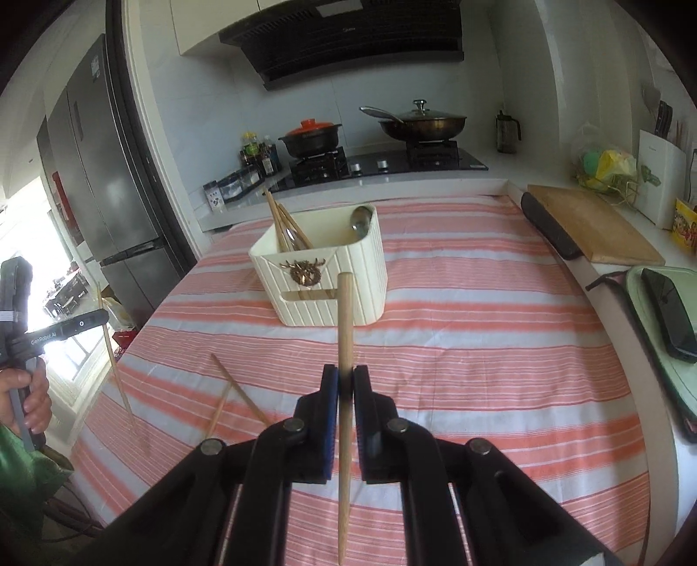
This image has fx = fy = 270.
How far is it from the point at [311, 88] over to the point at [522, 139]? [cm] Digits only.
96.5
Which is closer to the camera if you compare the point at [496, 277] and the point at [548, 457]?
point at [548, 457]
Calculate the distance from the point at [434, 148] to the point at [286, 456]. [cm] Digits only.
97.6
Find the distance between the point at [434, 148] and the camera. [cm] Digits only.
78.4
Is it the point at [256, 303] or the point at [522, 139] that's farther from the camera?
point at [522, 139]
